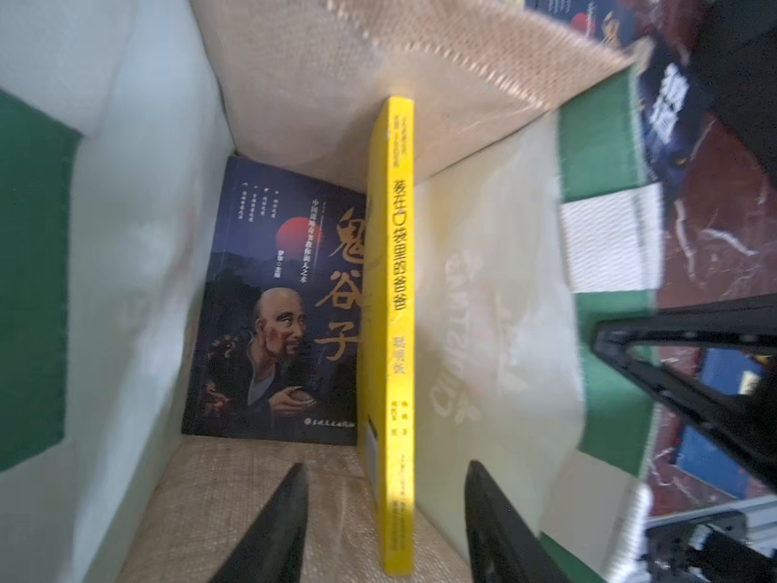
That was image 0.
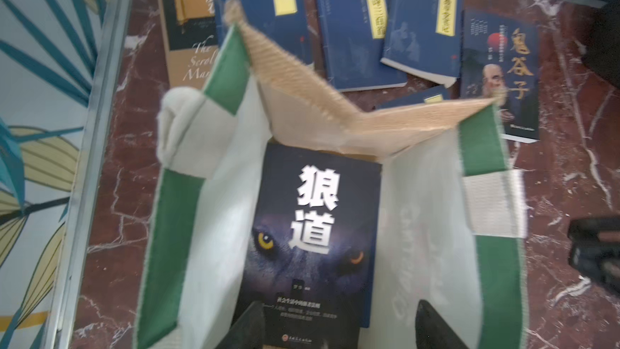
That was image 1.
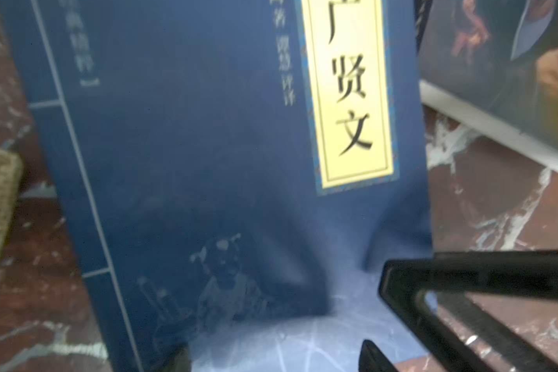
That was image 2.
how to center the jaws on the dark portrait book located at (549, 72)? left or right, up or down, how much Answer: 13.0 cm right, 8.4 cm up
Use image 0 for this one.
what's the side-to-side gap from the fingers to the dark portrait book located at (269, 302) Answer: 9.4 cm left
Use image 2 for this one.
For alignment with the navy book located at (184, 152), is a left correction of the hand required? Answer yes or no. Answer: yes
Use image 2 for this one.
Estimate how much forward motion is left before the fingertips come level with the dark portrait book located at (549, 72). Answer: 7.4 cm
